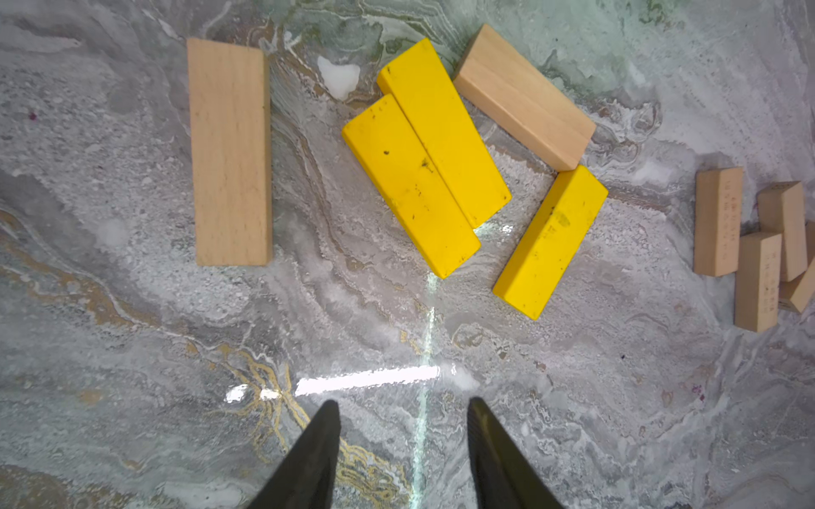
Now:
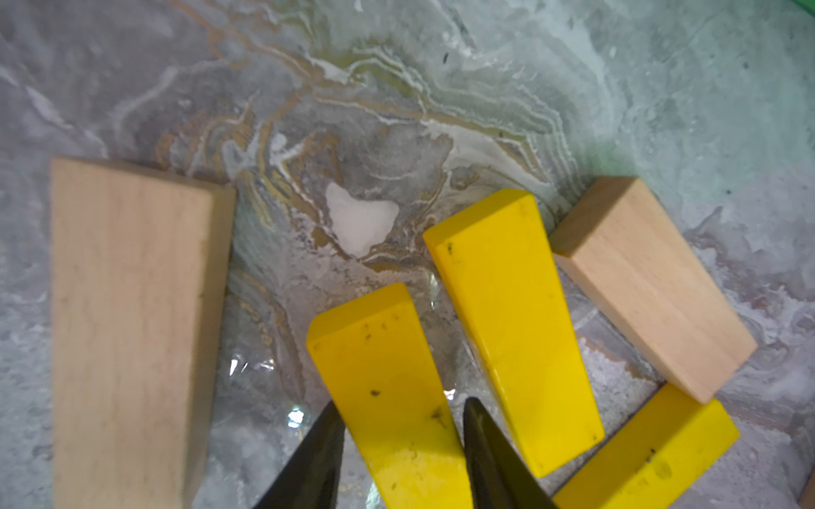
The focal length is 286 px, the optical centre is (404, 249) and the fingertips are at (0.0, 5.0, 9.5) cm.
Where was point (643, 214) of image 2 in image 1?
[495, 44]
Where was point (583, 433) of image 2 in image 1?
[497, 195]
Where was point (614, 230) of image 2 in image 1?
[479, 53]
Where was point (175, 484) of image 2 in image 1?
[261, 230]
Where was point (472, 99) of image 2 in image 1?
[388, 1]
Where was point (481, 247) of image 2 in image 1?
[405, 68]
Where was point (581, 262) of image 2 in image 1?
[465, 75]
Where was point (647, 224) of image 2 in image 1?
[498, 49]
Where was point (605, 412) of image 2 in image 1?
[522, 199]
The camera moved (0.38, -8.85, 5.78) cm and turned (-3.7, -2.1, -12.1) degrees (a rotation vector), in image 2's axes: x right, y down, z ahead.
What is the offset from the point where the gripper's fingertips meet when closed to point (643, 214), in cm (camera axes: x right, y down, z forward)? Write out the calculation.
Match in image 1: (495, 44)
Lens distortion: small, but non-square pixels can throw off triangulation
Depth by eye ≈ 8.3 cm
Right of the camera = (x - centre x) * depth / focal length = (643 - 404) * 8.3 / 286 = 6.9 cm
Down from the camera = (y - centre y) * depth / focal length = (214 - 249) * 8.3 / 286 = -1.0 cm
From the fingertips = (right, down, depth) - fingertips = (6.9, -1.0, 8.3) - (0.0, 5.0, 9.5) = (6.9, -6.0, -1.2) cm
Between the fingers? no
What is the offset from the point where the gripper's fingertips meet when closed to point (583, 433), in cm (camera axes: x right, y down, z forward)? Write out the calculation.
Match in image 1: (497, 195)
Lens distortion: small
Corrected for the turn = (497, 195) rotated by (3.7, 2.1, 12.1) degrees = (521, 197)
Parallax in y = 197 - 433 = -236 px
Pixels from centre = 197 - 249 = -52 px
Depth = (focal length * move down - pixels from centre * move ahead) / parallax = (286 * (-8.85) - (-52) * 5.78) / (-236) = (-2531.1 - (-300.56)) / (-236) = -2230.54 / (-236) = 9.5 cm
Right of the camera ≈ 5.9 cm
Down from the camera ≈ 5.7 cm
From the fingertips = (right, down, depth) - fingertips = (5.9, 5.7, 9.5) - (0.0, 5.0, 9.5) = (5.9, 0.7, 0.0) cm
Between the fingers? no
